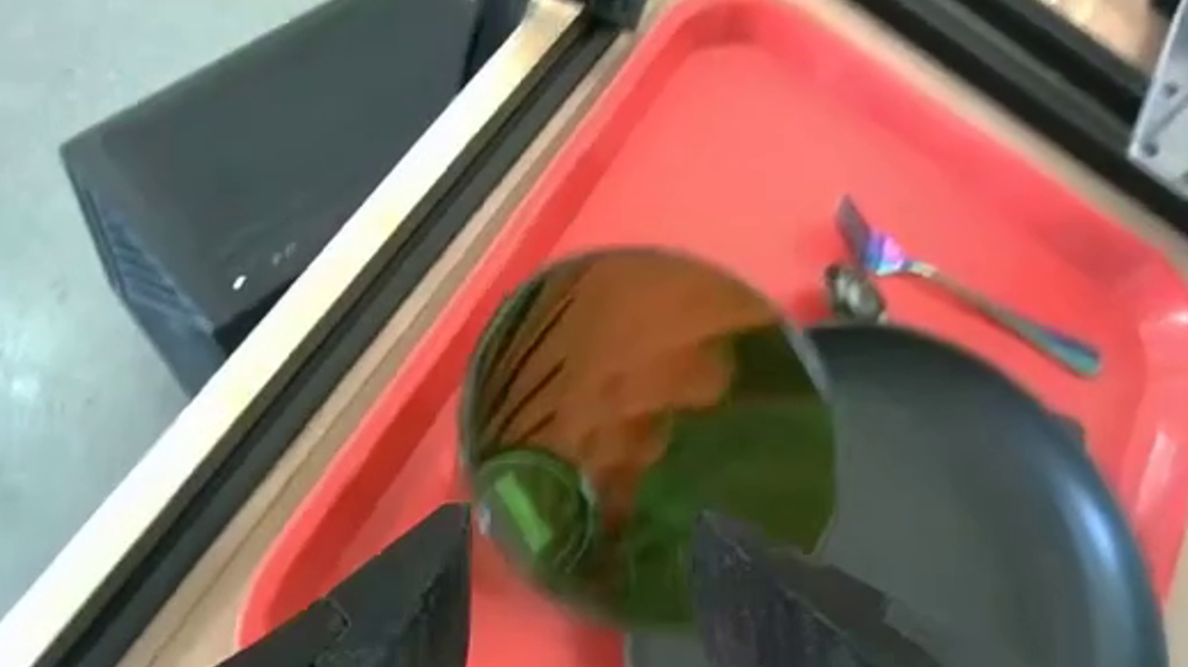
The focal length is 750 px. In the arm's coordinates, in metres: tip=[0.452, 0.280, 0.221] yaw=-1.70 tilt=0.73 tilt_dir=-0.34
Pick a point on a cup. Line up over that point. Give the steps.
Cup: pixel (652, 434)
Spot straight below the gripper: (449, 634)
Gap right in the image ~ 0.038 m
Gap up in the image ~ 0.041 m
Image right, in the arm's axes = (cos(yaw), sin(yaw)) = (cos(-1.70), sin(-1.70)) = (-0.129, -0.992)
Image up, in the arm's axes = (-sin(yaw), cos(yaw)) = (0.992, -0.129)
Move = gap right * image right + gap up * image up = 0.038 * (-0.129, -0.992) + 0.041 * (0.992, -0.129) = (0.036, -0.043) m
Goal = tip + move = (0.452, 0.280) + (0.036, -0.043) = (0.488, 0.237) m
Length of the move = sqrt(0.036**2 + (-0.043)**2) = 0.056 m
Lined up before the move (within 0.02 m)? 0.056 >= 0.02, so no
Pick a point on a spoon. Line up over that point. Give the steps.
Spoon: pixel (868, 294)
Spot straight below the gripper: (449, 634)
Gap right in the image ~ 0.202 m
Gap up in the image ~ 0.163 m
Image right, in the arm's axes = (cos(yaw), sin(yaw)) = (cos(-1.70), sin(-1.70)) = (-0.129, -0.992)
Image up, in the arm's axes = (-sin(yaw), cos(yaw)) = (0.992, -0.129)
Move = gap right * image right + gap up * image up = 0.202 * (-0.129, -0.992) + 0.163 * (0.992, -0.129) = (0.136, -0.221) m
Goal = tip + move = (0.452, 0.280) + (0.136, -0.221) = (0.588, 0.059) m
Length of the move = sqrt(0.136**2 + (-0.221)**2) = 0.259 m
Lined up before the move (within 0.02 m)? 0.259 >= 0.02, so no
